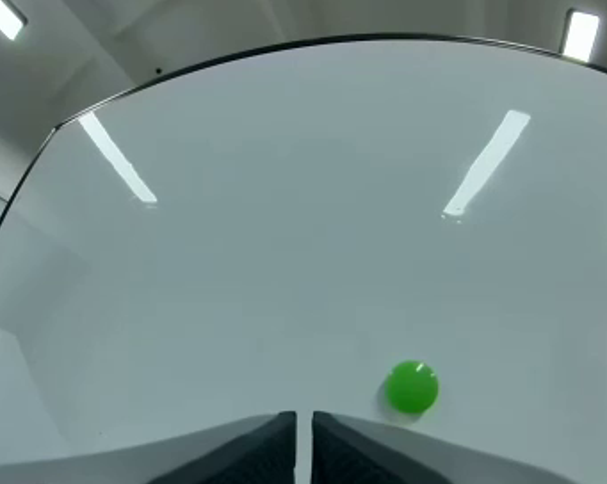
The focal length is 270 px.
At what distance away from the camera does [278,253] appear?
7.74 inches

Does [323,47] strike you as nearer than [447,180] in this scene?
No

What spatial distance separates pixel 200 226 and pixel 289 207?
0.259 feet

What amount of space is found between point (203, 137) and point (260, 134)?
72mm

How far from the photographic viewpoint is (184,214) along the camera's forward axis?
0.237 meters

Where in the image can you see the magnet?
(410, 388)

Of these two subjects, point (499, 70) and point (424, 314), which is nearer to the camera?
point (424, 314)

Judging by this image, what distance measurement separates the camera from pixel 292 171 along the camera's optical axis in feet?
0.783

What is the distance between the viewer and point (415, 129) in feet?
0.803

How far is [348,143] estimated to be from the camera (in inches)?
9.72

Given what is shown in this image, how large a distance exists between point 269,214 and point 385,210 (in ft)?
0.297

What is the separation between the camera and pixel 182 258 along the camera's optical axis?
0.210 m

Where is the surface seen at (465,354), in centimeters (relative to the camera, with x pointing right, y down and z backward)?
(9.9, 6.6, -13.9)

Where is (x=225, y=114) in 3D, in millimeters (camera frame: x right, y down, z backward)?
(-95, -158, -314)

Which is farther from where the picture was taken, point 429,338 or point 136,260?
point 136,260

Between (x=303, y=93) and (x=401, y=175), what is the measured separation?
0.565 feet

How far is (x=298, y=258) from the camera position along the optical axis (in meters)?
0.191

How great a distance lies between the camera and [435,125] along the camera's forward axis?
0.244 m
